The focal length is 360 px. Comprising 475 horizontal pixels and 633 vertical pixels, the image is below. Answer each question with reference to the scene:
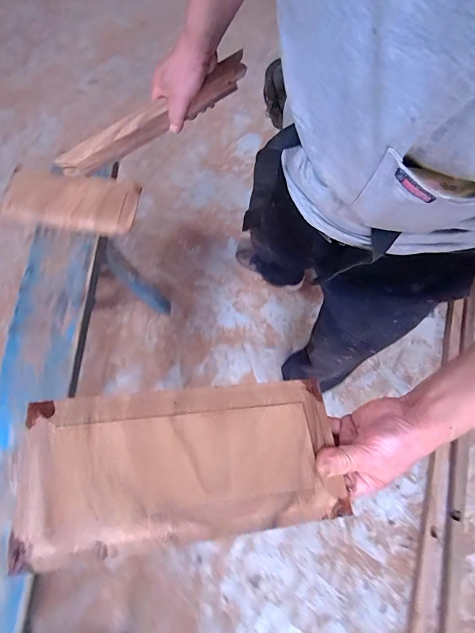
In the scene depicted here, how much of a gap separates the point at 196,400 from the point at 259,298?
943mm

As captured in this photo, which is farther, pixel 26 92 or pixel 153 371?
pixel 26 92

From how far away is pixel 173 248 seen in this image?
4.379 ft

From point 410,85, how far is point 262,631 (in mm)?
1220

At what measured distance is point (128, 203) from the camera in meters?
0.802

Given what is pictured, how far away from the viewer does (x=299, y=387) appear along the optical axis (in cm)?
40.2

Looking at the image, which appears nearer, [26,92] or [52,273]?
[52,273]

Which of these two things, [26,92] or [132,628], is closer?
[132,628]

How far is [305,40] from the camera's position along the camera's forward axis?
0.842 feet

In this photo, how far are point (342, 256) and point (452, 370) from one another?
0.764 feet

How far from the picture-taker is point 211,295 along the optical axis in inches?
50.24

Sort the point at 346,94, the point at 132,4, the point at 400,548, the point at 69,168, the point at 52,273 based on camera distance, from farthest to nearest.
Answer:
1. the point at 132,4
2. the point at 400,548
3. the point at 52,273
4. the point at 69,168
5. the point at 346,94

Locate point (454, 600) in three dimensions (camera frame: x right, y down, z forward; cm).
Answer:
(59.3, 77.5, 98.7)

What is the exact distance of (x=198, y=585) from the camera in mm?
975

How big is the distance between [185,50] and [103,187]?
1.369 feet

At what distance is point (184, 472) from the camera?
33.0 cm

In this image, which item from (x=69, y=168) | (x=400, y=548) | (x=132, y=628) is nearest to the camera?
(x=69, y=168)

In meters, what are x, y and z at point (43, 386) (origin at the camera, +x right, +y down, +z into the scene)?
(-0.368, 0.134, 0.687)

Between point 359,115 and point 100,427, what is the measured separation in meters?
0.330

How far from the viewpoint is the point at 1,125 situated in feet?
4.848

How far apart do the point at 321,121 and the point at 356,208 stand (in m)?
0.081

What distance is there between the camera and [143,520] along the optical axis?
1.015 feet

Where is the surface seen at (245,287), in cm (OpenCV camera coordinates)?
(2.8, -10.4, 129.9)
